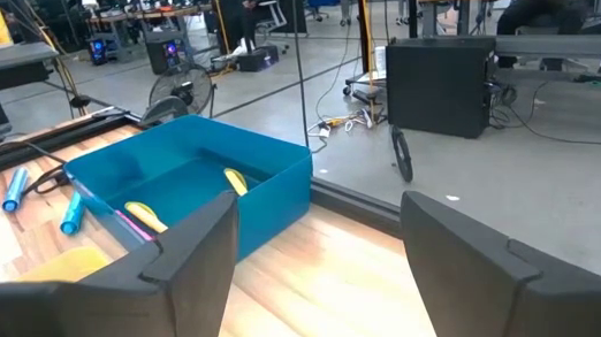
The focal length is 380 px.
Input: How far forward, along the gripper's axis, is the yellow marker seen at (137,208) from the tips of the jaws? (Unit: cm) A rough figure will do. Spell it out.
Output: twenty-eight centimetres
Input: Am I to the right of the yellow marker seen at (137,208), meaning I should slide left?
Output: yep
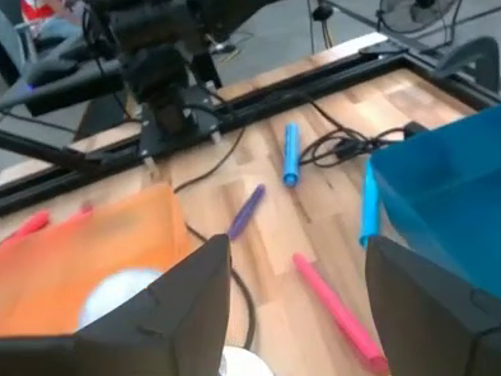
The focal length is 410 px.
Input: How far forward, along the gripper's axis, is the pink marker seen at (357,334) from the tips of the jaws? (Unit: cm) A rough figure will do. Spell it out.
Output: fifteen centimetres
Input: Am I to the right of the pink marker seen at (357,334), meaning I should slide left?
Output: nope
